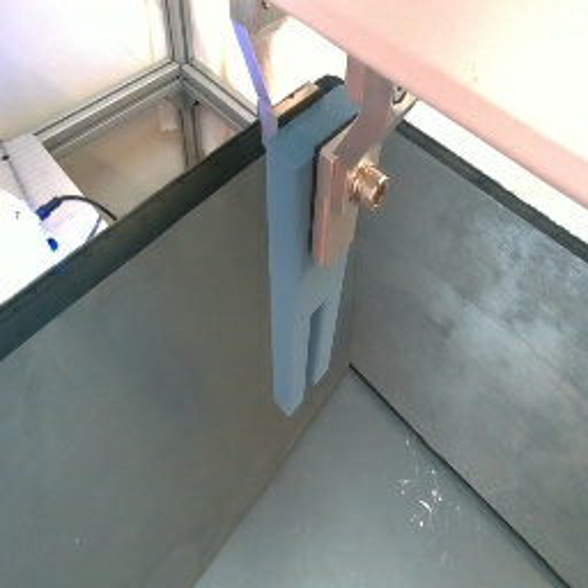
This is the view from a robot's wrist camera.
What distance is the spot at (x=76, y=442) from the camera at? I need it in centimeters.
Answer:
about 26 centimeters
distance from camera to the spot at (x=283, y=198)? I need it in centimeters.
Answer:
about 13 centimeters
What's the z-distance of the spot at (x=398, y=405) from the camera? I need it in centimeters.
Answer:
about 40 centimeters
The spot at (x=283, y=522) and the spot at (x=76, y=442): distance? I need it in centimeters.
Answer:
about 20 centimeters
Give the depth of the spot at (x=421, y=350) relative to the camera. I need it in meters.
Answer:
about 0.39 meters
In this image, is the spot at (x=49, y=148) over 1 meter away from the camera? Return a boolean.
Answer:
false
